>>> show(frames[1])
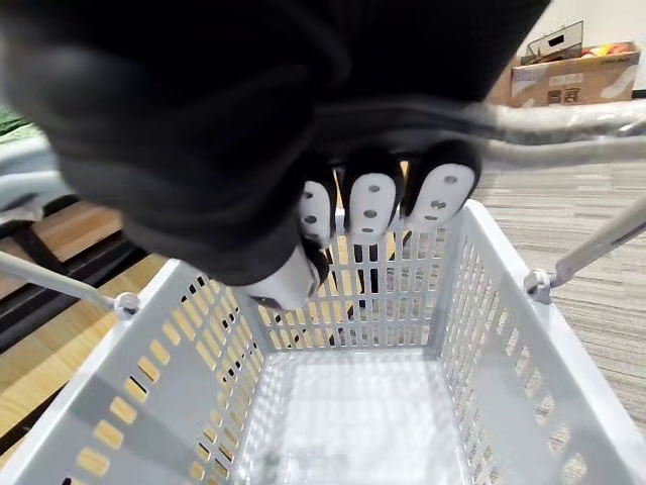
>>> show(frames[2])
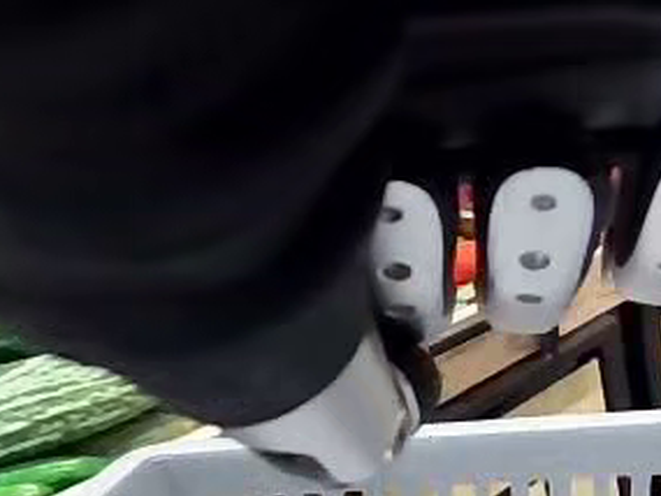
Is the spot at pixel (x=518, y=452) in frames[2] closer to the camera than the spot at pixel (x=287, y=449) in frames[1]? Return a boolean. True
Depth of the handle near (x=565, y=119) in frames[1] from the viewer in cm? Approximately 7 centimeters.
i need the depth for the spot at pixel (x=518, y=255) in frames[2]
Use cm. Approximately 9 centimeters.
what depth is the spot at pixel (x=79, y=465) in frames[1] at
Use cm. Approximately 14 centimeters.
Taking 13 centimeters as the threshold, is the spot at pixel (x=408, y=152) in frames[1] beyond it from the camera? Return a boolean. False
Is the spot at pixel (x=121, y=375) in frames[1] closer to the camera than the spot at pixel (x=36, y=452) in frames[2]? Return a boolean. True
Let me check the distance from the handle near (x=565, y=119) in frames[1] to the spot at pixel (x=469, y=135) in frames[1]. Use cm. Approximately 2 centimeters.
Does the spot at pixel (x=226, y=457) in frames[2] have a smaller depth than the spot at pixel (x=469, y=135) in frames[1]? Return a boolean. False
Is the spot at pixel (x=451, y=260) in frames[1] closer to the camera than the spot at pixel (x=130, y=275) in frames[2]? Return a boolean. False
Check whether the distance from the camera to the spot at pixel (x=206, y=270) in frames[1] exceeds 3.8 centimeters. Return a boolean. True
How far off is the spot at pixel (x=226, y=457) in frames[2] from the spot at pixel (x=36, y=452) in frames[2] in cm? Approximately 23 centimeters.
